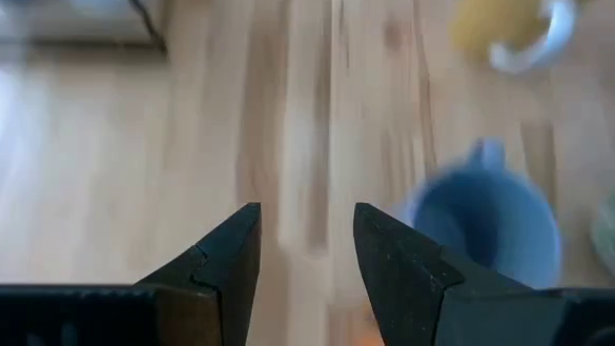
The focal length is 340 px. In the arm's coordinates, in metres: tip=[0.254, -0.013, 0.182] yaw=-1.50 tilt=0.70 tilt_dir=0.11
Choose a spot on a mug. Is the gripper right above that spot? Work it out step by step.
Mug: pixel (478, 208)
Where the gripper would land: (302, 259)
Offset right in the picture: about 0.131 m
Offset up in the picture: about 0.032 m
Picture right, in the arm's axes = (cos(yaw), sin(yaw)) = (cos(-1.50), sin(-1.50)) = (0.071, -0.997)
Picture up, in the arm's axes = (-sin(yaw), cos(yaw)) = (0.997, 0.071)
Move = offset right * picture right + offset up * picture up = 0.131 * (0.071, -0.997) + 0.032 * (0.997, 0.071) = (0.041, -0.128) m
New position = tip + move = (0.254, -0.013) + (0.041, -0.128) = (0.295, -0.141) m
Distance to move = sqrt(0.041^2 + (-0.128)^2) = 0.134 m
Lined up (within 0.02 m)? 0.134 >= 0.02, so no
